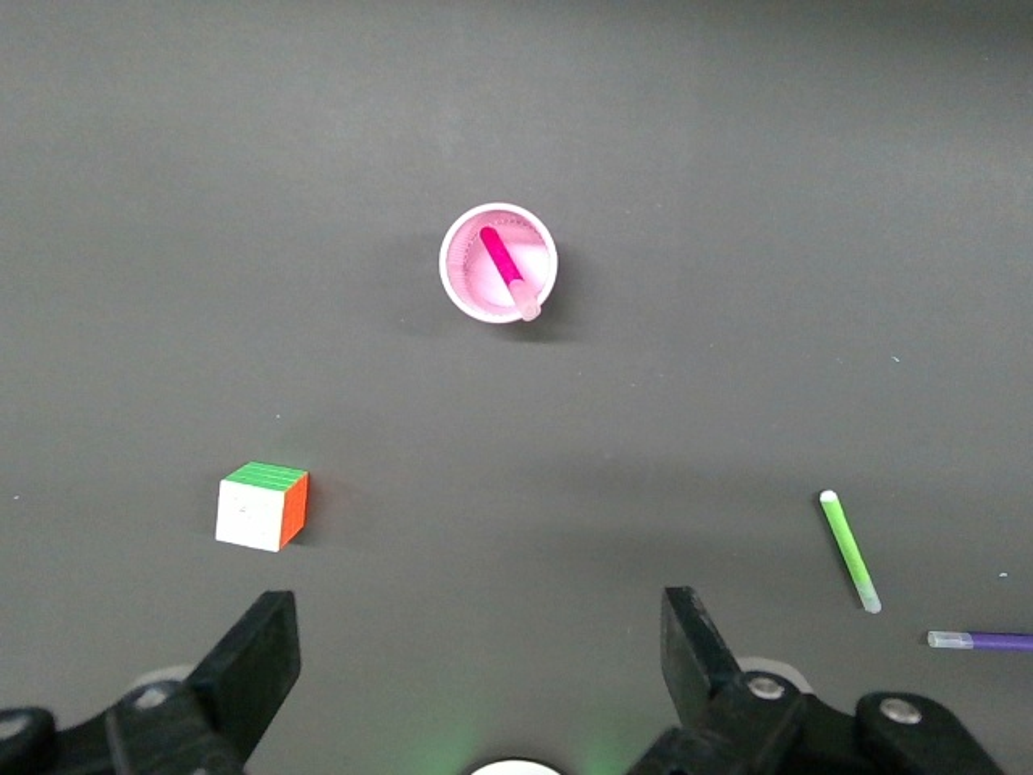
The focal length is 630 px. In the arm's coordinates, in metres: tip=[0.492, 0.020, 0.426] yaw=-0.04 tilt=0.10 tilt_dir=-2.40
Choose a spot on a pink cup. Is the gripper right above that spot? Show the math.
Pink cup: pixel (472, 278)
Spot straight below the gripper: (542, 388)
Gap right in the picture ≈ -0.062 m
Gap up in the picture ≈ 0.104 m
Picture right, in the arm's axes = (cos(yaw), sin(yaw)) = (cos(-0.04), sin(-0.04)) = (0.999, -0.040)
Picture up, in the arm's axes = (-sin(yaw), cos(yaw)) = (0.040, 0.999)
Move = gap right × picture right + gap up × picture up = -0.062 × (0.999, -0.040) + 0.104 × (0.040, 0.999) = (-0.058, 0.106) m
Target = tip + move = (0.492, 0.020) + (-0.058, 0.106) = (0.434, 0.126) m
Distance to move = √((-0.058)² + 0.106²) = 0.121 m
Lined up (within 0.02 m)? 0.121 ≥ 0.02, so no
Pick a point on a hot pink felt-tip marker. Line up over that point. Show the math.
Hot pink felt-tip marker: pixel (525, 299)
Spot straight below the gripper: (542, 388)
Gap right in the picture ≈ -0.008 m
Gap up in the picture ≈ 0.084 m
Picture right, in the arm's axes = (cos(yaw), sin(yaw)) = (cos(-0.04), sin(-0.04)) = (0.999, -0.040)
Picture up, in the arm's axes = (-sin(yaw), cos(yaw)) = (0.040, 0.999)
Move = gap right × picture right + gap up × picture up = -0.008 × (0.999, -0.040) + 0.084 × (0.040, 0.999) = (-0.005, 0.084) m
Target = tip + move = (0.492, 0.020) + (-0.005, 0.084) = (0.487, 0.104) m
Distance to move = √((-0.005)² + 0.084²) = 0.084 m
Lined up before moving (within 0.02 m)? 0.084 ≥ 0.02, so no
